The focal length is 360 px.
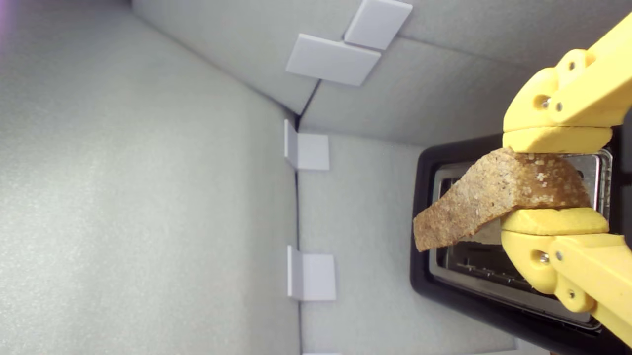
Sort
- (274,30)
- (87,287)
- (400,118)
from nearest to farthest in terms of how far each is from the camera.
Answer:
(87,287) < (274,30) < (400,118)

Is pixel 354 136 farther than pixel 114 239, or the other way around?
pixel 354 136

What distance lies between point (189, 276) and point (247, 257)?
0.090 meters

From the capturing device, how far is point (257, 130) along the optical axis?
579mm

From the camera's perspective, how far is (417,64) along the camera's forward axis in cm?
53.7

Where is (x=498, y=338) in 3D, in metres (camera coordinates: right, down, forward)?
(0.335, 0.262, 0.634)

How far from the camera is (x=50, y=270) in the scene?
342 mm

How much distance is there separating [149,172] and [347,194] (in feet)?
1.154

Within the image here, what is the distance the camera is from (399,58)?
52.7 cm

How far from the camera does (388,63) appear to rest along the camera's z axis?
53.7cm

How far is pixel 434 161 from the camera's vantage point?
0.556 meters

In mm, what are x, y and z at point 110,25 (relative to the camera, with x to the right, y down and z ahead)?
(-242, -200, 453)

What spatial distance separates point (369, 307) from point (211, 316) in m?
0.279

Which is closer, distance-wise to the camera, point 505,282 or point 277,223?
point 505,282

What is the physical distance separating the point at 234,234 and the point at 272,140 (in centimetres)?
18.9

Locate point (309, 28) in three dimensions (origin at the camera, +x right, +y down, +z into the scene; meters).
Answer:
(0.006, -0.210, 0.483)

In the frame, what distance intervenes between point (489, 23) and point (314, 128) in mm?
332

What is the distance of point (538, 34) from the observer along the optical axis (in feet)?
1.567

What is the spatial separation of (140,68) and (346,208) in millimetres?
389

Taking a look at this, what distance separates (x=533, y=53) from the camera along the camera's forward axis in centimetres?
50.7

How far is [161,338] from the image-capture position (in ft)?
1.228

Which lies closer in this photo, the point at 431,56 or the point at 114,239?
the point at 114,239

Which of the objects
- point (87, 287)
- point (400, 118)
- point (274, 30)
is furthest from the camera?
point (400, 118)
